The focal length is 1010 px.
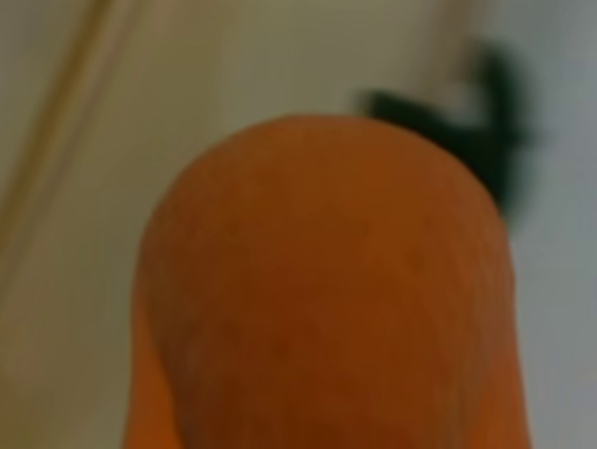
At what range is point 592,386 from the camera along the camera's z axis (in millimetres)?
312

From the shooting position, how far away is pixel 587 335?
1.038 feet

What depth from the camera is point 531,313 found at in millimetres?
325

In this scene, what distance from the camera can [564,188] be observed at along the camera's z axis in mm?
328

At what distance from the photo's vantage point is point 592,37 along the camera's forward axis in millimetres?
333

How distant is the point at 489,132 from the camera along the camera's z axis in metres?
0.341

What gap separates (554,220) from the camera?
0.327 metres

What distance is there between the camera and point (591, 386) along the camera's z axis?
31.2cm

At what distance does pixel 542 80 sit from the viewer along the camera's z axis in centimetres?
33.7
